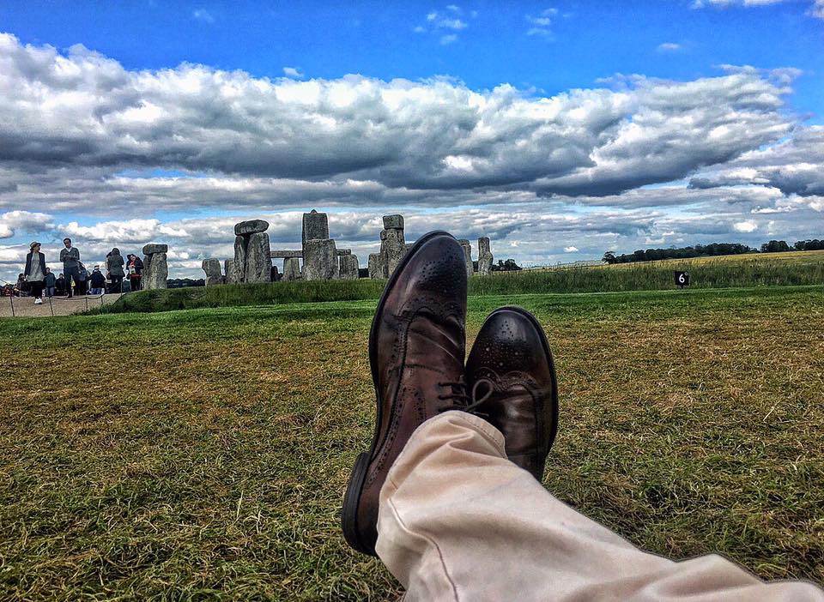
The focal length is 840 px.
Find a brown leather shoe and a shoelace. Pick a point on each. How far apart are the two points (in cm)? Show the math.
Brown leather shoe: at (410, 368), depth: about 75.4 cm
Shoelace: at (464, 396), depth: about 74.4 cm
Gap in the image plane: about 5.4 cm
Depth gap = 75.4 - 74.4 = 1.0 cm
Straight-line distance = sqrt(gap in the image plane^2 + depth gap^2) = sqrt(5.4^2 + 1.0^2) = 5.5 cm
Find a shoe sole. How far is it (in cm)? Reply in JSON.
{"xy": [366, 456], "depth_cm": 72.7}
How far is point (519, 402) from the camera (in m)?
0.762
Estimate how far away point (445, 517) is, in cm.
65.5
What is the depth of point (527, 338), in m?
0.780
